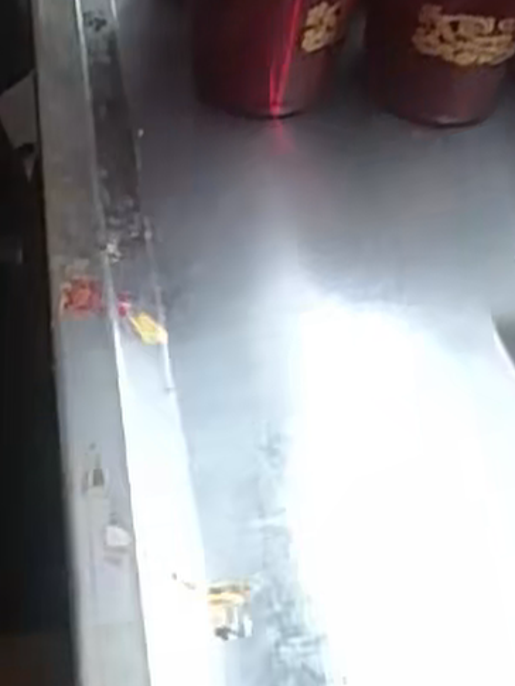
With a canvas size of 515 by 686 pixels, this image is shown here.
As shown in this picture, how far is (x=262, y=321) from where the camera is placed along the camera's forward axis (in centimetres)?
45.3

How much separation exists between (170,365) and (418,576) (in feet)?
0.411

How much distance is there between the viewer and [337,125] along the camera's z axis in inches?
21.07

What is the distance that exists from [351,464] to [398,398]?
0.129 ft

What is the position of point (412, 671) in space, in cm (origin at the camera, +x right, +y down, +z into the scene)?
(5.0, 10.5, 36.2)

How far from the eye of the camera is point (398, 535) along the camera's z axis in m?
0.394

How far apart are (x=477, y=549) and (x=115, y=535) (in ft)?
0.420

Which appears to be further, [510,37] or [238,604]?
[510,37]

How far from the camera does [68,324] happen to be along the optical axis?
43.4 centimetres

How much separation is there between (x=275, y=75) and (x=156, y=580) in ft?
0.859

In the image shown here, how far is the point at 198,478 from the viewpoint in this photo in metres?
0.401

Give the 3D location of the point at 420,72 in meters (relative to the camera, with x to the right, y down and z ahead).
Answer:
(0.082, -0.136, 0.541)

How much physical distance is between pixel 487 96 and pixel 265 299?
18.0 centimetres

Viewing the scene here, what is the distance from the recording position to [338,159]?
0.517 meters

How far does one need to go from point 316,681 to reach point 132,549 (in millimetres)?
74

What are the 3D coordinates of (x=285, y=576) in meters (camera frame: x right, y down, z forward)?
(0.009, 0.079, 0.380)

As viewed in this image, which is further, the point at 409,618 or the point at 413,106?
the point at 413,106

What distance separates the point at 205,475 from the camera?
40.2 cm

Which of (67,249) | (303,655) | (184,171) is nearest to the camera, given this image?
(303,655)

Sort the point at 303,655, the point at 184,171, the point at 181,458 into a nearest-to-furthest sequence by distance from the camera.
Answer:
1. the point at 303,655
2. the point at 181,458
3. the point at 184,171

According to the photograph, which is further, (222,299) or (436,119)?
(436,119)

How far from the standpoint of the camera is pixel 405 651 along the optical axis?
0.366 m

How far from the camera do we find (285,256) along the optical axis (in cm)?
47.4
